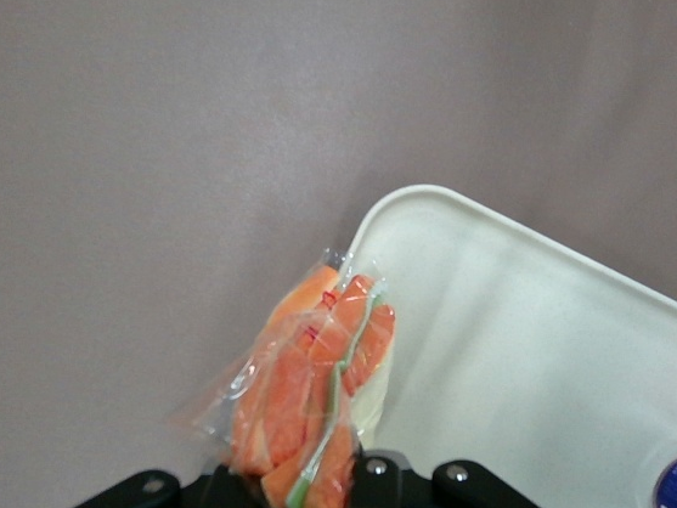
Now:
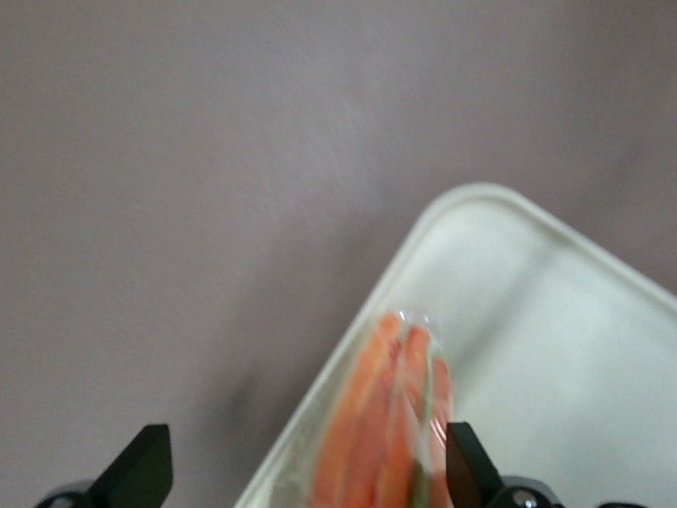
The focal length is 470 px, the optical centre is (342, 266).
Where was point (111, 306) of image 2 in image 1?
[74, 348]
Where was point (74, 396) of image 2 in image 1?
[50, 440]
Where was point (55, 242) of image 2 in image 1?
[8, 293]
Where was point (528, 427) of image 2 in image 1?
[491, 406]
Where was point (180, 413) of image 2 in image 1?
[157, 441]
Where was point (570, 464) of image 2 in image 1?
[535, 435]
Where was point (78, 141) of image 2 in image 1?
[16, 190]
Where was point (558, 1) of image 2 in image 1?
out of view
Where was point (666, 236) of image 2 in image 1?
[597, 209]
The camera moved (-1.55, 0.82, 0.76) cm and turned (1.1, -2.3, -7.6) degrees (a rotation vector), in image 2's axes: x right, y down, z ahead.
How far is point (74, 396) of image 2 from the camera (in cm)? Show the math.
In image 1: (50, 440)
Lens distortion: small
With the camera's turn undone = (50, 440) rotated by (-1.1, 2.3, 7.6) degrees = (53, 408)
Disparity in x = 53 - 74 = -21 px
Pixels from centre = 53 - 342 = -289 px
Depth = (focal length × move right - pixels from centre × move ahead) / disparity = (470 × (-1.55) - (-289) × 0.76) / (-21) = (-728.5 - (-219.64)) / (-21) = -508.86 / (-21) = 24.2 cm
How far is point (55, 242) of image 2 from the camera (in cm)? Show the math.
In image 1: (8, 293)
Lens distortion: small
With the camera's turn undone = (8, 293) rotated by (-1.1, 2.3, 7.6) degrees = (34, 259)
Disparity in x = 34 - 55 = -21 px
Pixels from centre = 34 - 342 = -308 px
Depth = (focal length × move right - pixels from centre × move ahead) / disparity = (470 × (-1.55) - (-308) × 0.76) / (-21) = (-728.5 - (-234.08)) / (-21) = -494.42 / (-21) = 23.5 cm
